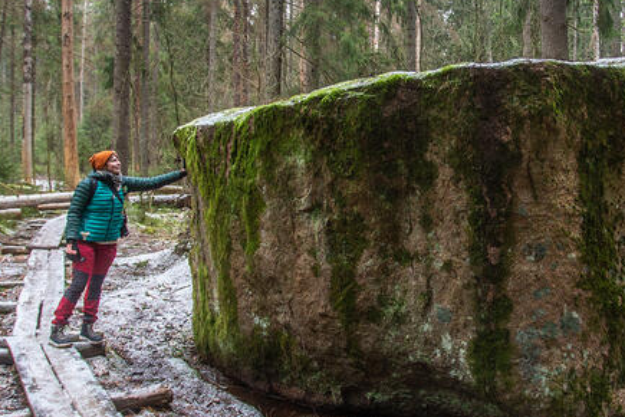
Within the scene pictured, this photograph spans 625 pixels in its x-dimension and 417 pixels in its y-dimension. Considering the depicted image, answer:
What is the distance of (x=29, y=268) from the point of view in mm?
8885

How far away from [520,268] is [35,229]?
12221mm

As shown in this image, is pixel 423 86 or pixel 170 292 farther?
pixel 170 292

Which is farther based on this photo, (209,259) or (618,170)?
(209,259)

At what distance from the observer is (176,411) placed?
4.19 metres

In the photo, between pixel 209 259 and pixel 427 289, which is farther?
pixel 209 259

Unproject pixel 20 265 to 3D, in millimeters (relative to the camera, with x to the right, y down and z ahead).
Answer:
(-4448, 855, 9543)

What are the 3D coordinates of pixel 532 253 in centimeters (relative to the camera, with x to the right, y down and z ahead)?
(141, 29, 316)

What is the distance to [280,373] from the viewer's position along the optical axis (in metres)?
4.41

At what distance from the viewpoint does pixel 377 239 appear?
150 inches

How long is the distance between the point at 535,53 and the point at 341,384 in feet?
32.5

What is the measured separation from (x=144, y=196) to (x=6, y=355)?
38.5ft

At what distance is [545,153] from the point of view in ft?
10.1

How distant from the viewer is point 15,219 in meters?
14.1

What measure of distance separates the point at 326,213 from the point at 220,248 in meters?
1.35

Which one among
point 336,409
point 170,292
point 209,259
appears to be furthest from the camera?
point 170,292

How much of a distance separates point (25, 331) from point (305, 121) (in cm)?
361

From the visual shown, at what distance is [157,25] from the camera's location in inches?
746

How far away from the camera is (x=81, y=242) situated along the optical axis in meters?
5.67

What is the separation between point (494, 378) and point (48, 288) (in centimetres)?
606

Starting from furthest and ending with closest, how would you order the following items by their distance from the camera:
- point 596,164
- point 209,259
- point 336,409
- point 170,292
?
1. point 170,292
2. point 209,259
3. point 336,409
4. point 596,164

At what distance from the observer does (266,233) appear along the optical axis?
4411 mm

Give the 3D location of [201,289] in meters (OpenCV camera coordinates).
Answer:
(-0.98, 0.76, 5.45)
